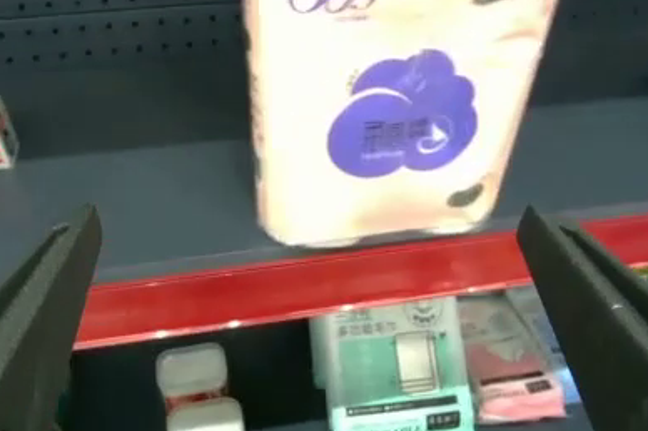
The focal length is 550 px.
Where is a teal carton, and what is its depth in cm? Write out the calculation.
Position in the image: (393, 353)
Opposite edges: (326, 388), (465, 370)
Size in pixels = √((465 - 326)² + (388 - 370)²) = 140 px
Real size ≈ 17.4 cm
Distance = focal length · real size / size in pixels = 550 · 17.4 / 140 = 68.4 cm
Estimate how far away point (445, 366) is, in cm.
66.4
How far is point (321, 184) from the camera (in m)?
0.314
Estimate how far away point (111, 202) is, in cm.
37.7
